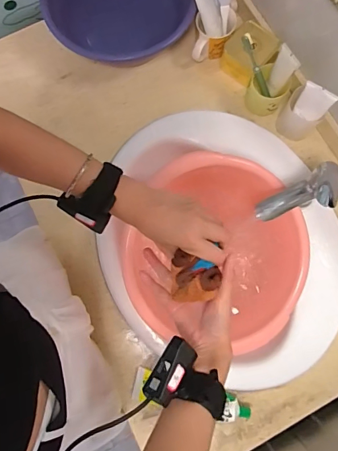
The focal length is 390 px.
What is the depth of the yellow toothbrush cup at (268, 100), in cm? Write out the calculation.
Edge pixels: (292, 78), (262, 117)
Physical size ≈ 10.0 cm
Size in pixels = sqrt((292 - 262)^2 + (117 - 78)^2) = 49 px
Depth = focal length * physical size / size in pixels = 390 * 10.0 / 49 = 79.6 cm
